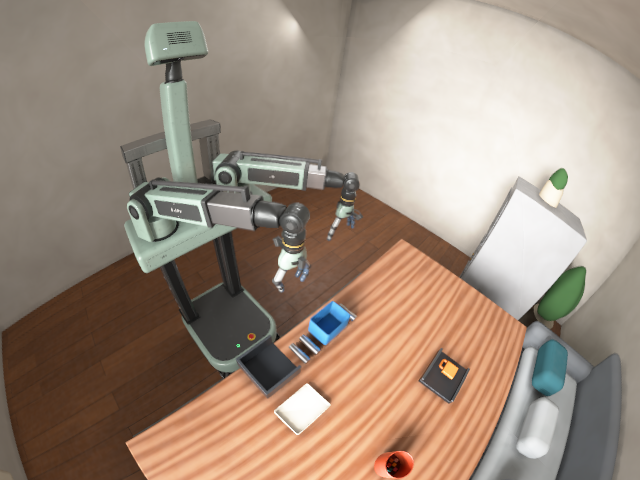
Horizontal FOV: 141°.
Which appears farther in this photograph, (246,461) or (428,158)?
(428,158)

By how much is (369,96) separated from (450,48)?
1123 millimetres

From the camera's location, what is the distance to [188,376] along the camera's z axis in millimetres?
1383

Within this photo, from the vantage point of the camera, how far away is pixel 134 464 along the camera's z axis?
83.6cm

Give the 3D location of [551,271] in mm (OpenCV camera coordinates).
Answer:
(1723, 234, 1376)

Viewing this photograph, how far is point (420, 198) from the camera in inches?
111.10

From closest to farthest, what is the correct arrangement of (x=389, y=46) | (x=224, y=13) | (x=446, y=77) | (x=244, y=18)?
(x=224, y=13), (x=244, y=18), (x=446, y=77), (x=389, y=46)

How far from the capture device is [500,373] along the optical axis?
0.83 meters

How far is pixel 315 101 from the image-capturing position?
9.105 feet

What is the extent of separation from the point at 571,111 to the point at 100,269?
14.695 ft

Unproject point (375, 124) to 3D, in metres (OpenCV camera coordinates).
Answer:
(0.653, -1.359, 2.797)

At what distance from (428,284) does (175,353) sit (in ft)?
5.44

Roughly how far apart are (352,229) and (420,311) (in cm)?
172.4

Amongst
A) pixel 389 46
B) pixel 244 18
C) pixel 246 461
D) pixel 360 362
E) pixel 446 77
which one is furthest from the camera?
pixel 389 46

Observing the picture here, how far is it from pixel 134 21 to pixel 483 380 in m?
2.88

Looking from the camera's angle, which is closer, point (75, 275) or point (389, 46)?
point (75, 275)

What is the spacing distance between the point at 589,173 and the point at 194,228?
2.92 metres

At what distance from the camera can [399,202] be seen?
10.023ft

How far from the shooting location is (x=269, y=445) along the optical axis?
0.61 meters

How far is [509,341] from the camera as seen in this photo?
3.132ft

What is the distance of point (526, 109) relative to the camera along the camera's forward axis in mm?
1573

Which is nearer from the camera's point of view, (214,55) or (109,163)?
(109,163)

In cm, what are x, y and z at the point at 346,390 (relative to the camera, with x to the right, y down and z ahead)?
(9.0, 51.2, 77.8)
